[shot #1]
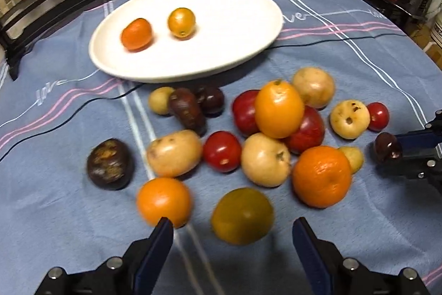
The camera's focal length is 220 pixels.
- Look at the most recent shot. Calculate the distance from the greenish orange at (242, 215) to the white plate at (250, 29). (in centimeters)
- A string stretched from the greenish orange at (242, 215) to the white plate at (250, 29) would measure 24.2 centimeters.
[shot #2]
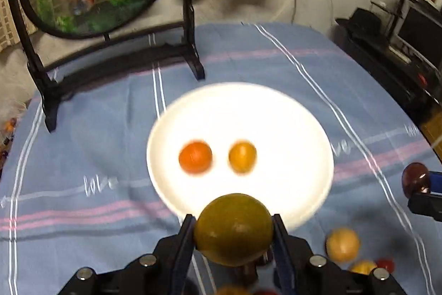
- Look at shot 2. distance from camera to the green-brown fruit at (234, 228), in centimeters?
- In camera coordinates, the green-brown fruit at (234, 228) has a depth of 9.9 centimeters.
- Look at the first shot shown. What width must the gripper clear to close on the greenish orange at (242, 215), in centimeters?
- The width across the greenish orange at (242, 215) works out to 4.4 centimeters.
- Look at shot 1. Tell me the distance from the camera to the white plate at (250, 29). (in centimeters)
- The white plate at (250, 29) lies at roughly 25.3 centimeters from the camera.
